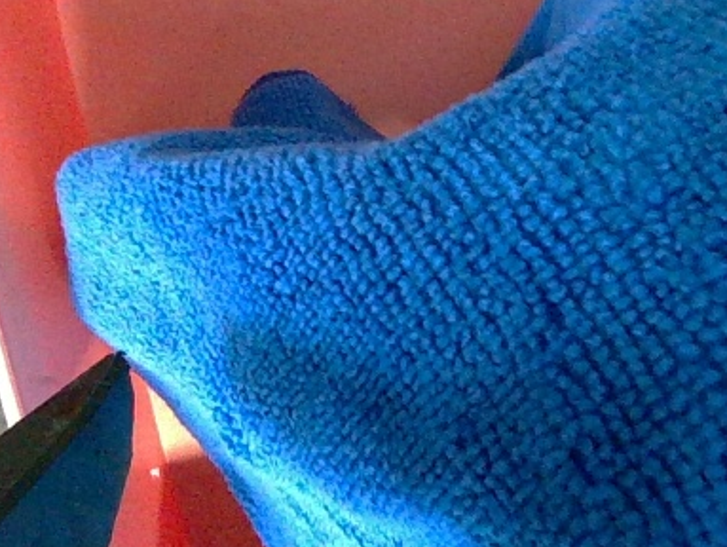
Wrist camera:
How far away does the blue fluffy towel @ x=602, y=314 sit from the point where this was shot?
6.9 cm

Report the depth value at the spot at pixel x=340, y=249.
7.9 cm

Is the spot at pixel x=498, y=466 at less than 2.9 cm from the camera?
no

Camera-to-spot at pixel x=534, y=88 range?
7.6 cm

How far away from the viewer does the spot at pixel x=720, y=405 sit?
6.5 cm

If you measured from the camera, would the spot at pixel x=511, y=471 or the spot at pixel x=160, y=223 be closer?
the spot at pixel x=511, y=471

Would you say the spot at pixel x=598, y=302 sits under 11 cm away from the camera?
yes

